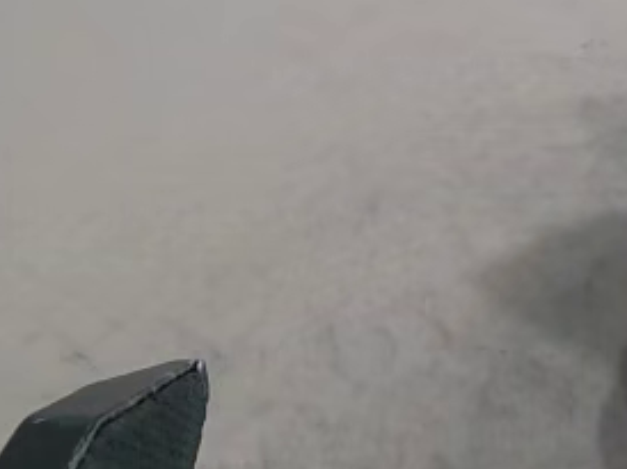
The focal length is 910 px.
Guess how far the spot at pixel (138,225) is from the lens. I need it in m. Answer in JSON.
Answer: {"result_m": 0.295}
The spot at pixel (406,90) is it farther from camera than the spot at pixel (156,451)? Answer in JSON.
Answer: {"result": true}
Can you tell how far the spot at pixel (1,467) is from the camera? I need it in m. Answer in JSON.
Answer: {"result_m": 0.074}
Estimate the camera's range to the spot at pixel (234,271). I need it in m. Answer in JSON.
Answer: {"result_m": 0.269}
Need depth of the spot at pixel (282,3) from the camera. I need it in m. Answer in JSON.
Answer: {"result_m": 0.415}
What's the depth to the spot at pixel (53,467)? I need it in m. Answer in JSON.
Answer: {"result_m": 0.072}
